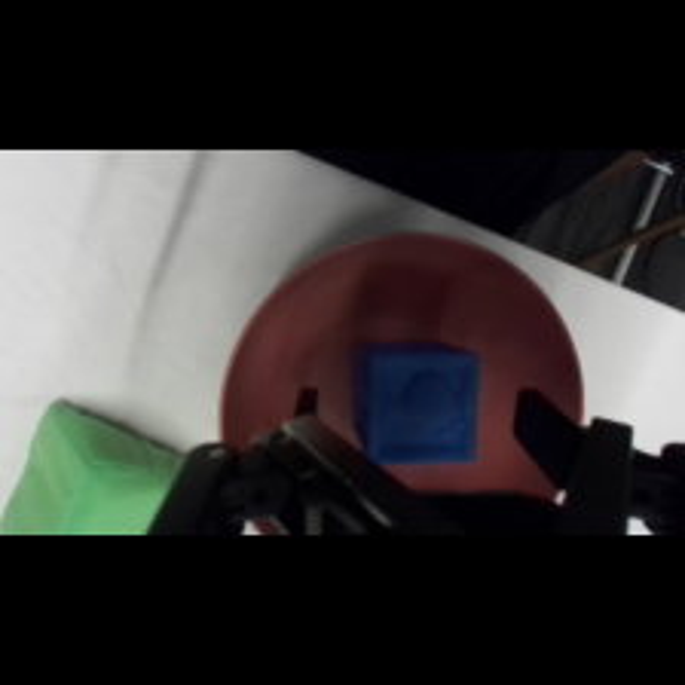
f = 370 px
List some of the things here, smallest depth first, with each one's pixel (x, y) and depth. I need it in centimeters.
- green cloth: [84, 475], 17.6 cm
- red bowl: [417, 288], 21.0 cm

